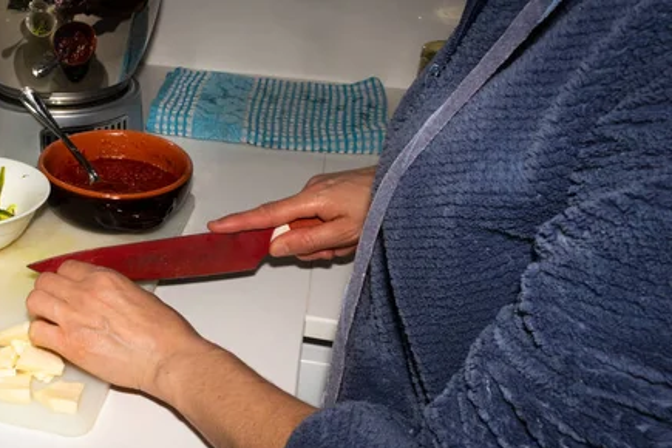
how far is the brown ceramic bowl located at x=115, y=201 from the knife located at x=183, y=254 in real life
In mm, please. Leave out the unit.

84

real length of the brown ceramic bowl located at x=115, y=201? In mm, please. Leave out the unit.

140

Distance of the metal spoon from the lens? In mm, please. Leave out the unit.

1197

